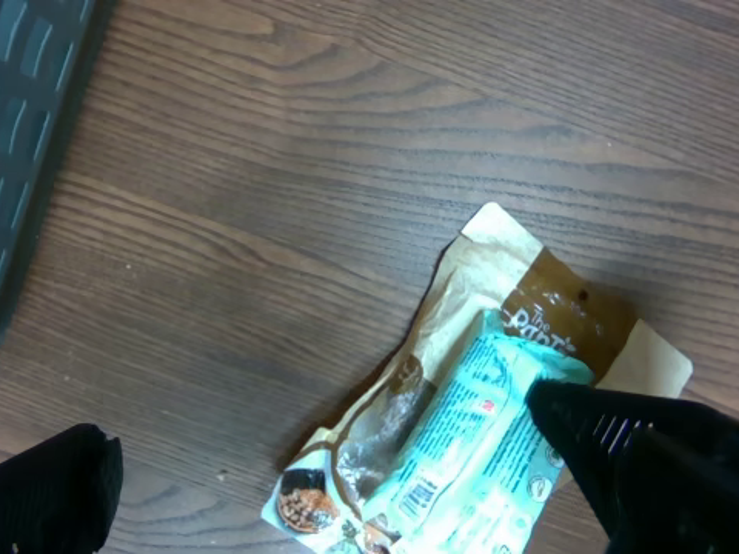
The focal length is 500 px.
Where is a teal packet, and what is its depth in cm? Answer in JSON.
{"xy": [461, 497], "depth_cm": 25.7}
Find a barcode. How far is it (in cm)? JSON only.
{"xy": [416, 502], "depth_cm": 26.0}
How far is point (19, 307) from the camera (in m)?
0.300
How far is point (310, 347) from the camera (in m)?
0.304
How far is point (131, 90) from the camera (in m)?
0.293
